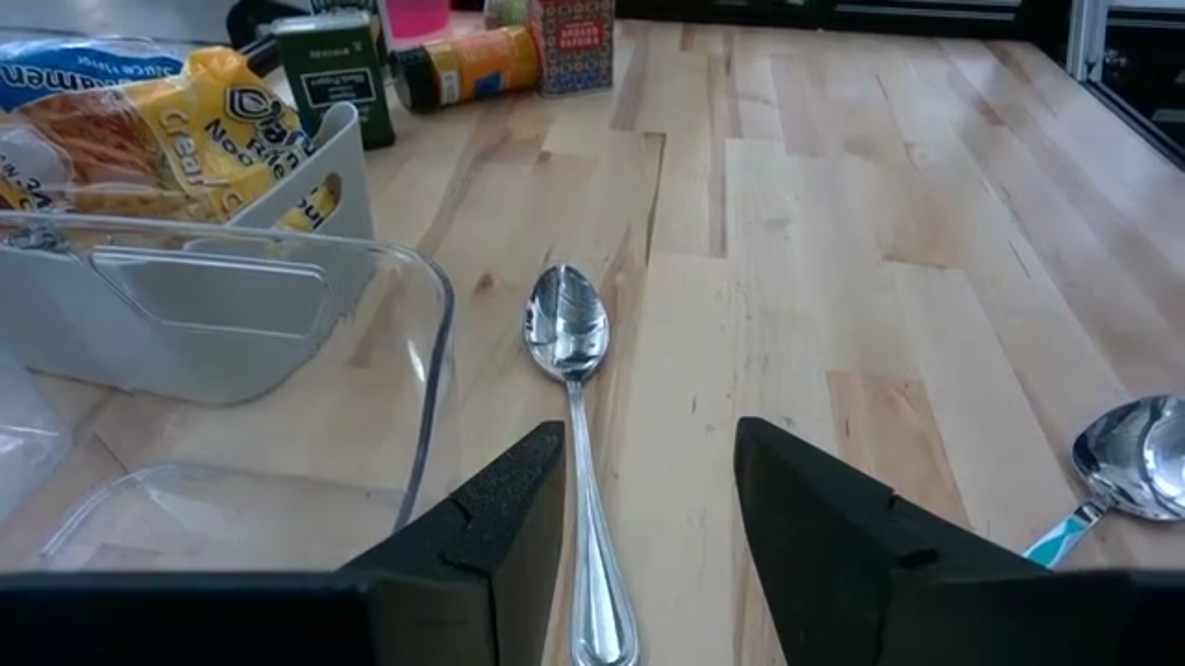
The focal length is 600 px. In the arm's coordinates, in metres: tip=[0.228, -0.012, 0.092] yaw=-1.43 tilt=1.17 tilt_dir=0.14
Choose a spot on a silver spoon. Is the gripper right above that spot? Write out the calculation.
Silver spoon: pixel (569, 352)
Spot straight below the gripper: (627, 655)
Gap right in the picture ≈ -0.022 m
Gap up in the picture ≈ 0.121 m
Picture right, in the arm's axes = (cos(yaw), sin(yaw)) = (cos(-1.43), sin(-1.43)) = (0.140, -0.990)
Picture up, in the arm's axes = (-sin(yaw), cos(yaw)) = (0.990, 0.140)
Move = gap right × picture right + gap up × picture up = -0.022 × (0.140, -0.990) + 0.121 × (0.990, 0.140) = (0.117, 0.039) m
New position = tip + move = (0.228, -0.012) + (0.117, 0.039) = (0.345, 0.027) m
Distance to move = √(0.117² + 0.039²) = 0.123 m
Lined up (within 0.02 m)? 0.123 ≥ 0.02, so no
